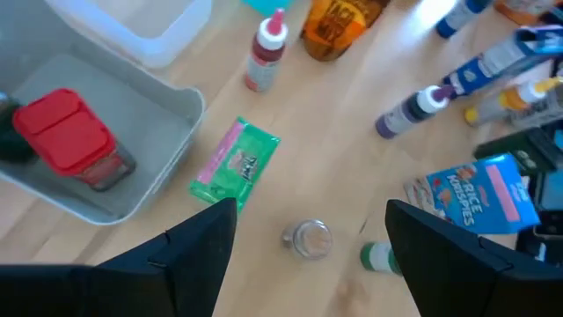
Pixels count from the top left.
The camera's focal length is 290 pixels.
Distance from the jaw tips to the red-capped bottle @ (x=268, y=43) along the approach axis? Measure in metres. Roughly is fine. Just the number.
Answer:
0.21
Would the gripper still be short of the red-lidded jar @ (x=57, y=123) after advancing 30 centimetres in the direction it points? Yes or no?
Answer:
No.
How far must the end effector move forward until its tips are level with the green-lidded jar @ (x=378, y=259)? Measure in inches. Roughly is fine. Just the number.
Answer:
6
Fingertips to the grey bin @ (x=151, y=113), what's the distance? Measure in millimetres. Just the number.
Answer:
274
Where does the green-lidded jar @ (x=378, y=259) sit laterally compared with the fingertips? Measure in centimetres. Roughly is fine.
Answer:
right by 9
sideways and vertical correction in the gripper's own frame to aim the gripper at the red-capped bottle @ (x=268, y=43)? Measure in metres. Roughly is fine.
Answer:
left by 0.03, up by 0.07
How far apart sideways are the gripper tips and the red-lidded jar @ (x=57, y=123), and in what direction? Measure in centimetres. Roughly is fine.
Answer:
left by 19
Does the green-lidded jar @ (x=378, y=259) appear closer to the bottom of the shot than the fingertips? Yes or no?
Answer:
Yes.
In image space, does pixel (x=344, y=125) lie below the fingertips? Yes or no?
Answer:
No.
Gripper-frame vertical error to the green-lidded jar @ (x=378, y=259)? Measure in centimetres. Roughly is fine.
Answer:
down by 15
